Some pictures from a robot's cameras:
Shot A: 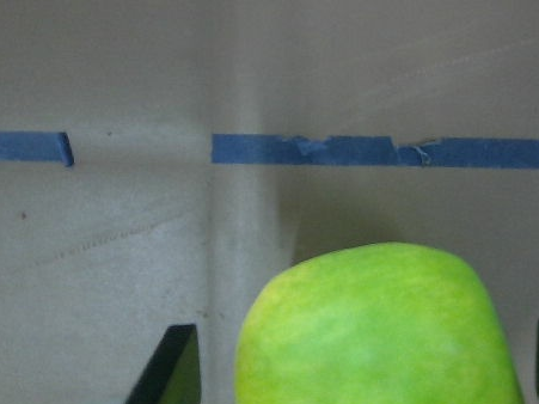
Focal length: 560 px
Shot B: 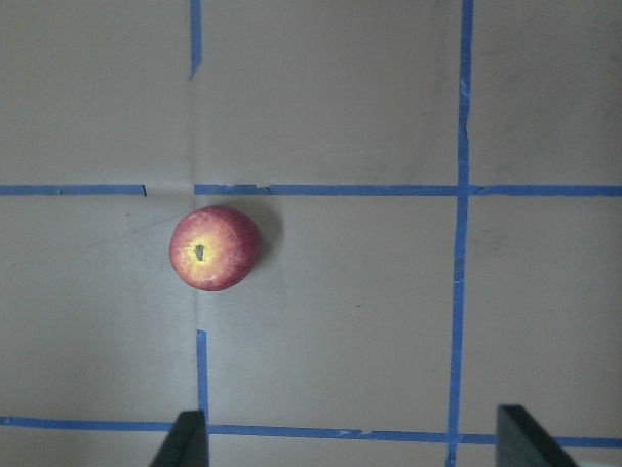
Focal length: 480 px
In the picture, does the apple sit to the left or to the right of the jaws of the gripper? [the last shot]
left
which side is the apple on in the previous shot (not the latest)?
right
